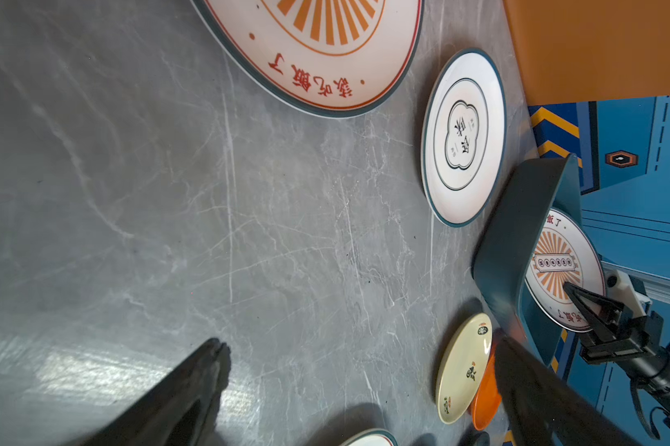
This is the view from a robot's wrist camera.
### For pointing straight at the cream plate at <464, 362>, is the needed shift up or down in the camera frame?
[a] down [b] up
a

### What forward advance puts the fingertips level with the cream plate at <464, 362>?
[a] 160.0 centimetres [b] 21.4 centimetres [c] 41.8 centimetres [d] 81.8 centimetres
b

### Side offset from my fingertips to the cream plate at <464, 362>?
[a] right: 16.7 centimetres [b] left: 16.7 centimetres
a

